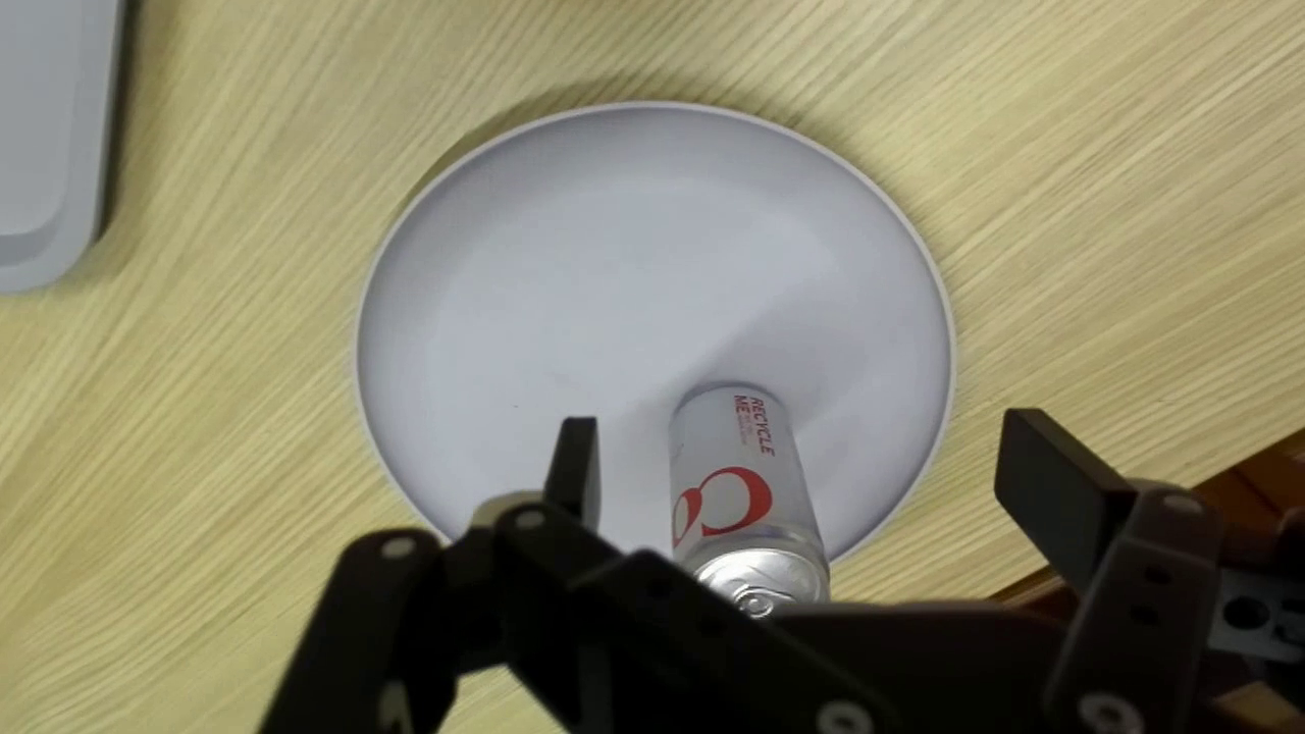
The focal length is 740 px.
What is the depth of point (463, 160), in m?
0.28
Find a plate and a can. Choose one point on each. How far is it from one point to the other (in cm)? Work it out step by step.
Plate: at (612, 285), depth ≈ 32.0 cm
Can: at (750, 480), depth ≈ 28.3 cm
Offset in the image plane ≈ 9.5 cm
Depth offset = 32.0 - 28.3 = 3.7 cm
Total distance = √(offset in the image plane² + depth offset²) = √(9.5² + 3.7²) = 10.2 cm
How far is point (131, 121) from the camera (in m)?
0.29
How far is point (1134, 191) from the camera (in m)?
0.30
